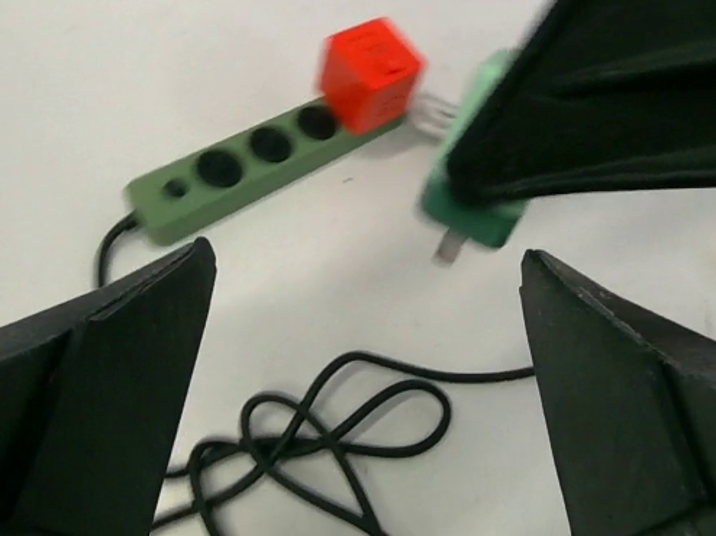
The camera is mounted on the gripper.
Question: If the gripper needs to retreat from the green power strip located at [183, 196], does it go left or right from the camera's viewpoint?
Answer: Right.

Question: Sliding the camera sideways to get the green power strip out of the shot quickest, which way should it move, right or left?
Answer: Right.

